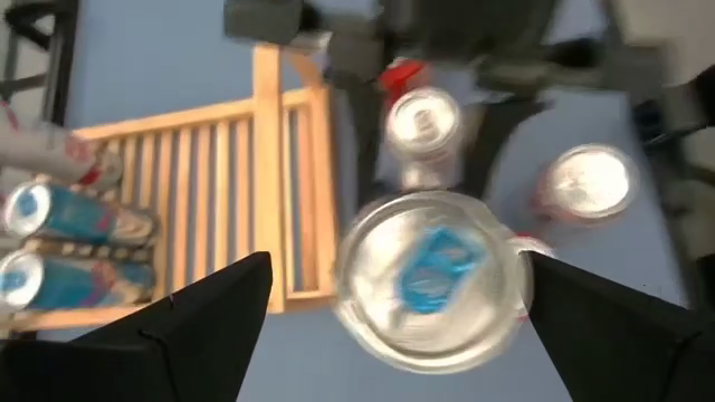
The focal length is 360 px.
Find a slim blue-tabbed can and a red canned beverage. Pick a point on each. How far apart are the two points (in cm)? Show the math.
Slim blue-tabbed can: at (48, 283), depth ≈ 30.4 cm
Red canned beverage: at (589, 180), depth ≈ 27.7 cm
Difference in the image plane ≈ 45.0 cm
Depth difference = 30.4 - 27.7 = 2.7 cm
Distance = sqrt(difference in the image plane^2 + depth difference^2) = sqrt(45.0^2 + 2.7^2) = 45.1 cm
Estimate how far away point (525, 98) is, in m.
0.178
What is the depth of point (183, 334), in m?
0.063
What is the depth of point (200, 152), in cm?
46.4
